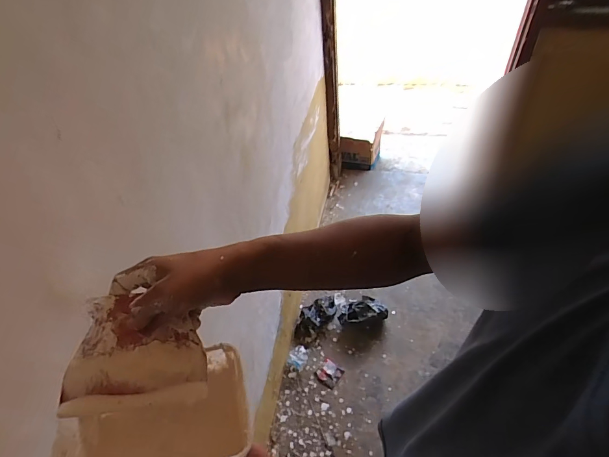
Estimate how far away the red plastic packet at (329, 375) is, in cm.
147.5
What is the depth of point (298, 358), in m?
1.49
